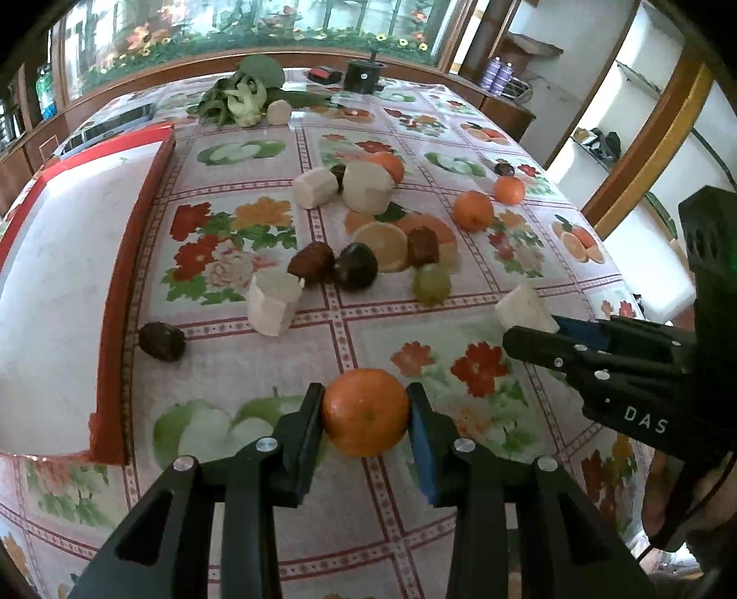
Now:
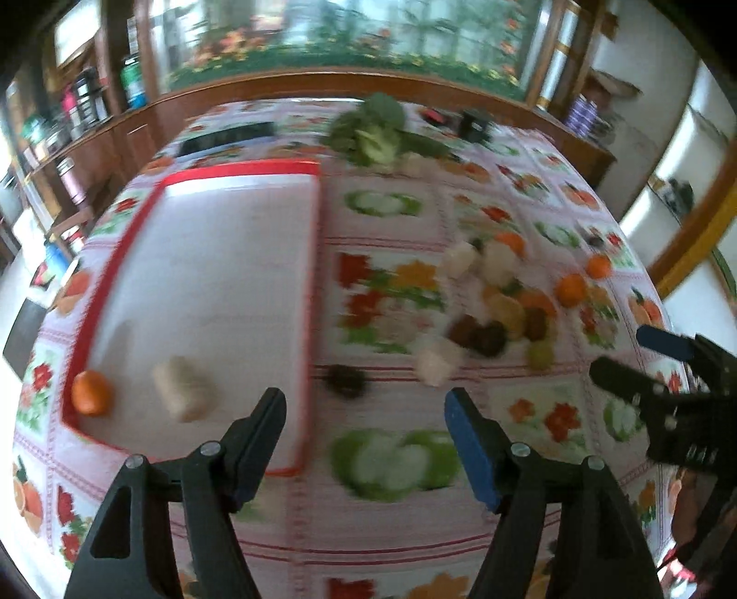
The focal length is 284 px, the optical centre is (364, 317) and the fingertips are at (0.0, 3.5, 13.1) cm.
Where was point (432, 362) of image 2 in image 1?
[259, 303]
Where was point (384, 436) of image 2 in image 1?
[214, 409]
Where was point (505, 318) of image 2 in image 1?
[380, 247]
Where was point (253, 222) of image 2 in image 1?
[105, 197]
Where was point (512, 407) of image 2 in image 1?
[398, 355]
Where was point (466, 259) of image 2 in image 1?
[314, 181]
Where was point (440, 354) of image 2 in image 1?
[270, 290]
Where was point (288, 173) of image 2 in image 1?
[144, 143]
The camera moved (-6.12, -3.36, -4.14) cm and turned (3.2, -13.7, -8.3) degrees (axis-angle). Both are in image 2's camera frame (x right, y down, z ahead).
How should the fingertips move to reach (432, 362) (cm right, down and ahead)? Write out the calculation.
Same point in image 1: (259, 303)
Lens distortion: small
Corrected for the turn = (259, 303) rotated by (-3.2, 13.7, 8.3) degrees = (333, 310)
Shift in x = 333 - 432 = -99 px
Pixels from centre = 333 - 364 = -31 px
Depth = (focal length * move right - pixels from centre * move ahead) / shift = (284 * (-6.12) - (-31) * (-4.14)) / (-99) = (-1738.08 - 128.34) / (-99) = -1866.42 / (-99) = 18.9 cm
Right of the camera ~ 4.7 cm
Down from the camera ~ 3.1 cm
Offset = (right, down, depth) - fingertips = (4.7, 3.1, 18.9) - (0.0, 3.5, 13.1) = (4.7, -0.4, 5.8) cm
Would the fingertips close on that exact spot? no
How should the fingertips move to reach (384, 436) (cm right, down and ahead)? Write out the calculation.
Same point in image 1: (214, 409)
Lens distortion: too large to triangulate
Depth by eye ~ 16.8 cm
Right of the camera ~ 1.3 cm
Down from the camera ~ 7.5 cm
Offset = (right, down, depth) - fingertips = (1.3, 7.5, 16.8) - (0.0, 3.5, 13.1) = (1.3, 4.0, 3.7) cm
Would the fingertips close on that exact spot? no
